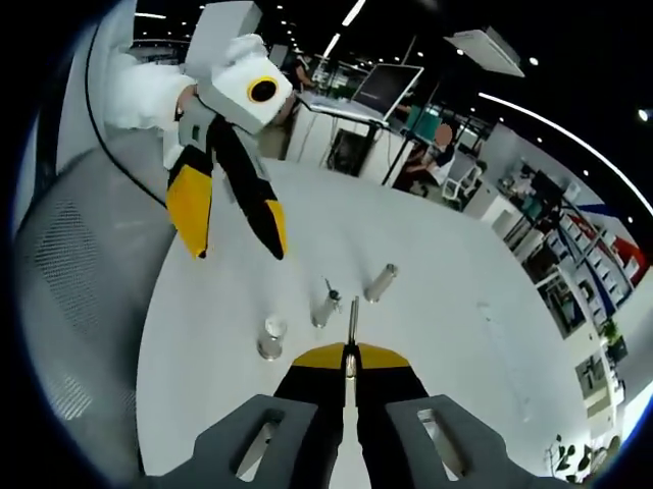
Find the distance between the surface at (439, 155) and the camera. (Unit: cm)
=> The surface at (439, 155) is at a depth of 203.0 cm.
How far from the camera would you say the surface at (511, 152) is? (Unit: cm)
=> The range from the camera to the surface at (511, 152) is 345.6 cm.
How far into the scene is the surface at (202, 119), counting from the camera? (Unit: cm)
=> The surface at (202, 119) lies at roughly 11.8 cm from the camera.
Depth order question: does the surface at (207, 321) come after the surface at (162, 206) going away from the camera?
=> No.
